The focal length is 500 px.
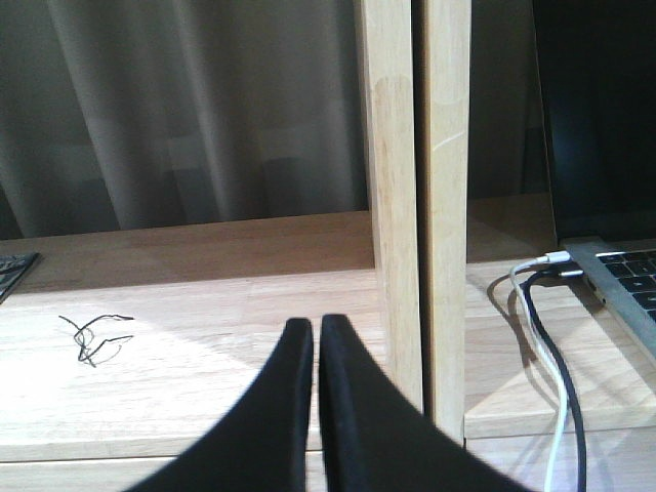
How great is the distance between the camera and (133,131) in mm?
616

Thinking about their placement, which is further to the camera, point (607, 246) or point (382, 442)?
point (607, 246)

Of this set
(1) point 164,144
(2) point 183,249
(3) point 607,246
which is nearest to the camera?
(3) point 607,246

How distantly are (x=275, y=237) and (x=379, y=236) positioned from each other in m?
0.30

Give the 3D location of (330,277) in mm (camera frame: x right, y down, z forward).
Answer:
(13, 48, 452)

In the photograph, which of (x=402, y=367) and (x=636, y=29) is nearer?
(x=402, y=367)

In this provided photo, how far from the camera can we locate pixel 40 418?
33.0 centimetres

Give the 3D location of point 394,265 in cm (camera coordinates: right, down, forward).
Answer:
(3.8, 2.0, 24.8)

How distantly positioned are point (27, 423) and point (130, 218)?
357 millimetres

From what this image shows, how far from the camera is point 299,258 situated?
1.618 feet

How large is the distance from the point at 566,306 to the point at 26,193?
0.63 meters

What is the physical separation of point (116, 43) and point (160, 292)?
30.0cm

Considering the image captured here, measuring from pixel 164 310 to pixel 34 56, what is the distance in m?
0.36

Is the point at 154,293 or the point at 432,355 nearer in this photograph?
the point at 432,355

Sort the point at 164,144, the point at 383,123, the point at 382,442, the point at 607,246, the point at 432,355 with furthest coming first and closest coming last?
1. the point at 164,144
2. the point at 607,246
3. the point at 432,355
4. the point at 383,123
5. the point at 382,442

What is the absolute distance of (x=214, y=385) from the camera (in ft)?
1.13

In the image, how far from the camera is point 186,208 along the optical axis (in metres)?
0.67

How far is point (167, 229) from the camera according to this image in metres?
0.61

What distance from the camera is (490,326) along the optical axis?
385 millimetres

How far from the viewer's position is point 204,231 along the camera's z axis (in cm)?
59.3

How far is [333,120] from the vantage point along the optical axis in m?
0.61

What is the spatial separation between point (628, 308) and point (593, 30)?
0.773 feet

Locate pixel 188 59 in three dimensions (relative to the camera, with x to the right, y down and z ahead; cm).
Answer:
(-14.3, -18.3, 56.7)
